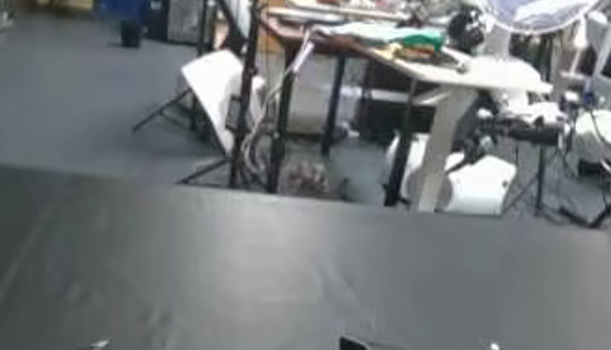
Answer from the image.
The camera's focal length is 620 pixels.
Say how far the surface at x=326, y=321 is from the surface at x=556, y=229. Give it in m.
0.341m
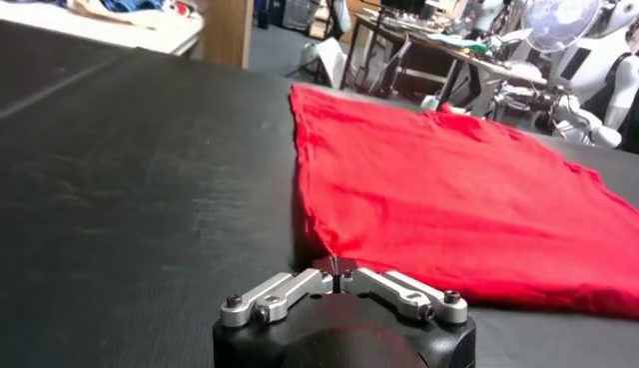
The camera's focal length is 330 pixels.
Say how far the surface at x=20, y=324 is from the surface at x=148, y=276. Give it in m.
0.058m
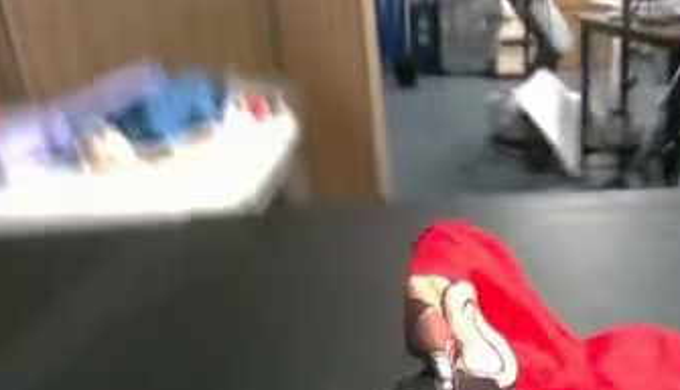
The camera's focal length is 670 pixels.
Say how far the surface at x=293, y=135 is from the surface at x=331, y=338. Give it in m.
0.622m
